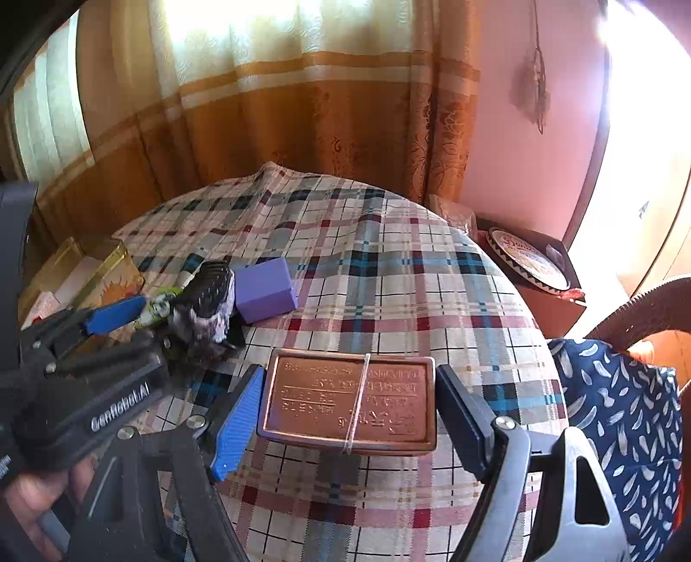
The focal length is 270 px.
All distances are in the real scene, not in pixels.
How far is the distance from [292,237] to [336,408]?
168mm

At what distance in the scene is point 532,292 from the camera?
1.495 ft

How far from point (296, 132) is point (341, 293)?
18.33 inches

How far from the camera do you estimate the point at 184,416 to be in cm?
12.4

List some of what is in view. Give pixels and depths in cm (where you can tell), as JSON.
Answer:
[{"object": "round patterned plate", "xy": [531, 264], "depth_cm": 50.5}, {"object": "plaid tablecloth", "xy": [389, 281], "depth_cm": 18.0}, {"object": "blue-and-white patterned chair cushion", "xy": [626, 424]}, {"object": "flat copper tin", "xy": [350, 402], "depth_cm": 9.9}]

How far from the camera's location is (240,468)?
106 mm

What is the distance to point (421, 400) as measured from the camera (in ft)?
0.32

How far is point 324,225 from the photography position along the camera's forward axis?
0.758 feet

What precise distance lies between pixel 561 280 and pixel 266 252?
2.097 ft

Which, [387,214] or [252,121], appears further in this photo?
[252,121]

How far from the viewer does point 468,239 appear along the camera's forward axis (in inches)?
7.94

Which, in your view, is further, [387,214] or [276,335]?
[387,214]

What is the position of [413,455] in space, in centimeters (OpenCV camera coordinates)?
(2.5, 6.1, 8.8)

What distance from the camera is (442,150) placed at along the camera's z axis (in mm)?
417

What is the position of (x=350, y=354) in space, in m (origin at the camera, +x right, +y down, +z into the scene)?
(0.001, 0.024, 0.111)

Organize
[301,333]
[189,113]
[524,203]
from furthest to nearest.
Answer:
[524,203]
[189,113]
[301,333]

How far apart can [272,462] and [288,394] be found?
4.3cm

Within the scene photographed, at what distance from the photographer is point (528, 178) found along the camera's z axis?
55.3cm
